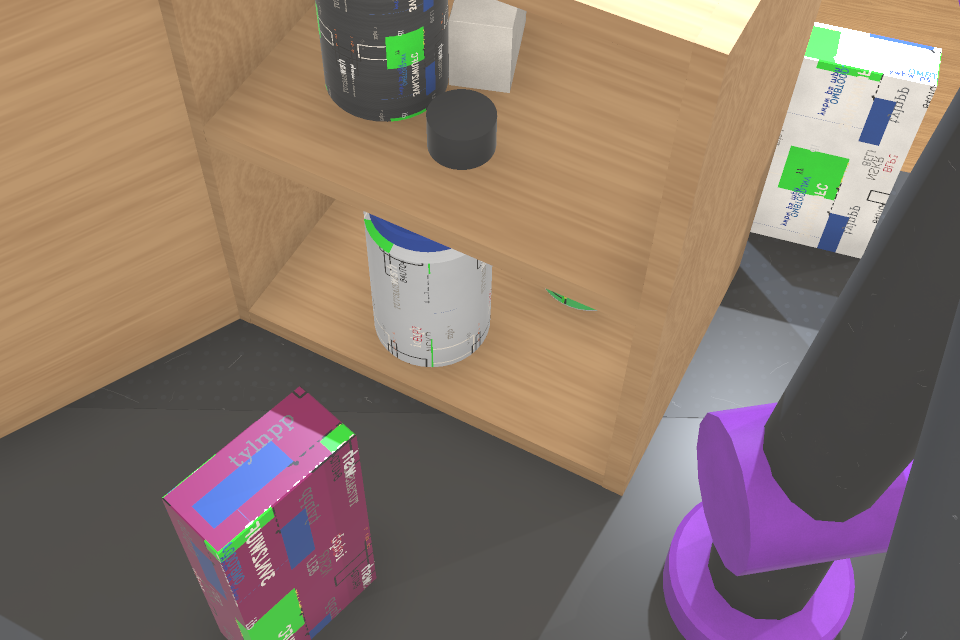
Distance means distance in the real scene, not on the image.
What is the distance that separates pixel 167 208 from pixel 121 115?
0.287ft

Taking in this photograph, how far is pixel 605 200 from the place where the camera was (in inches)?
27.29

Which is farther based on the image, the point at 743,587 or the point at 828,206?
the point at 828,206

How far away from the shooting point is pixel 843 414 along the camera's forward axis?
523mm

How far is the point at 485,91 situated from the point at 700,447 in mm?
248

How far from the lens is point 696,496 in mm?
814

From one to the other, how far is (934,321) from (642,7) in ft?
0.572

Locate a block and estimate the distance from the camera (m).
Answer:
(484, 44), 0.712 m

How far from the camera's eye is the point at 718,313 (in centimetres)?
89.8

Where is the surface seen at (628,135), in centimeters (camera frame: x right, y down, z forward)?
(8.7, -10.8, 72.2)

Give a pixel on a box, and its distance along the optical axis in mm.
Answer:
(278, 524), 619 mm

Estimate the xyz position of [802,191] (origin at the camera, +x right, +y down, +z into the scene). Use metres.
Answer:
(0.234, -0.093, 0.890)

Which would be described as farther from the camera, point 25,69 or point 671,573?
point 671,573

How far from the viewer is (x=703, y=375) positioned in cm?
86.7

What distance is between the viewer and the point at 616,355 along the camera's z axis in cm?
85.8

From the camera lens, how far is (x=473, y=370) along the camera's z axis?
0.850 metres

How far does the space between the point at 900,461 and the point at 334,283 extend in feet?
1.506

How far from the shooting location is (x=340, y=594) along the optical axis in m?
0.746

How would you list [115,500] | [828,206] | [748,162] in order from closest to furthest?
[748,162] → [115,500] → [828,206]
